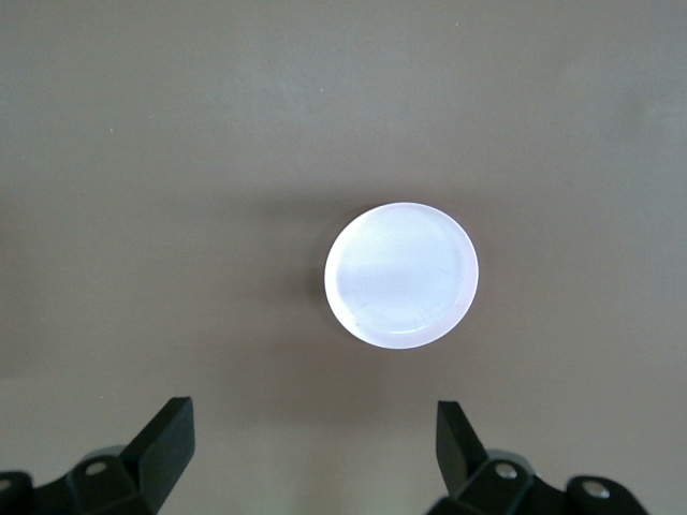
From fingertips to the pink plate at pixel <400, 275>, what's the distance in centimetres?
36.1 centimetres.
